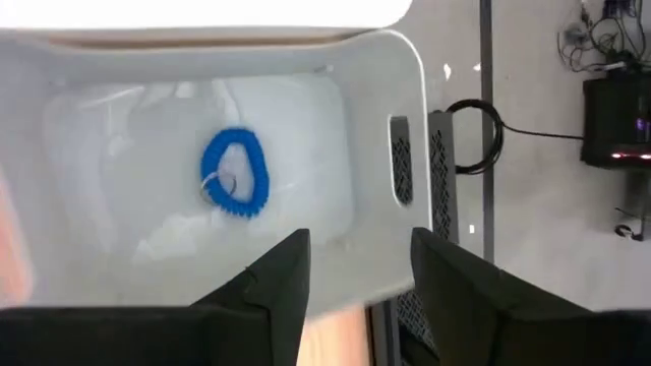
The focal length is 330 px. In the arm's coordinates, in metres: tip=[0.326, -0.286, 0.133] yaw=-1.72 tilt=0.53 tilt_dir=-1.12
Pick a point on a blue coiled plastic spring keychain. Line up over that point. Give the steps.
Blue coiled plastic spring keychain: at (245, 208)
Where the gripper would land: (265, 201)
Error right in the picture ≈ -0.013 m
Error up in the picture ≈ -0.004 m
Picture right, in the arm's axes = (cos(yaw), sin(yaw)) = (cos(-1.72), sin(-1.72)) = (-0.149, -0.989)
Picture up, in the arm's axes = (-sin(yaw), cos(yaw)) = (0.989, -0.149)
Move = error right × picture right + error up × picture up = -0.013 × (-0.149, -0.989) + (-0.004) × (0.989, -0.149) = (-0.002, 0.013) m
Goal = tip + move = (0.326, -0.286) + (-0.002, 0.013) = (0.324, -0.273) m
Length of the move = √((-0.002)² + 0.013²) = 0.013 m
Lined up before moving (within 0.02 m)? 0.013 < 0.02, so yes
